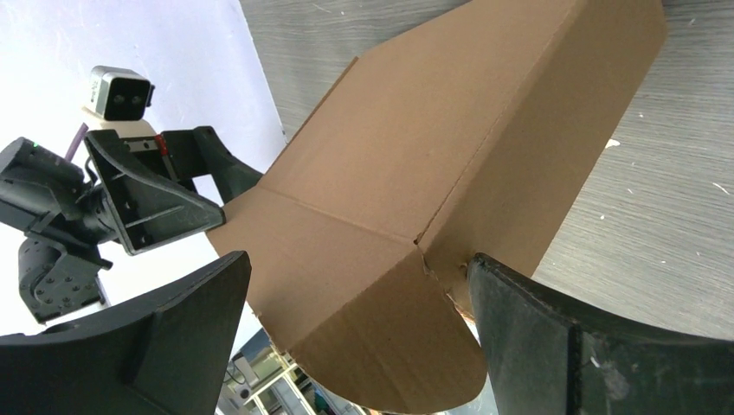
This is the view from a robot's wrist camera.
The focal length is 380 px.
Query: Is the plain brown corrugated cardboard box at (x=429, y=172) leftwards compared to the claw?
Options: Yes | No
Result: No
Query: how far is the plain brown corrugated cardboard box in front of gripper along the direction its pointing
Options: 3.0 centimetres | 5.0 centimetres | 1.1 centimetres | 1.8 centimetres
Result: 3.0 centimetres
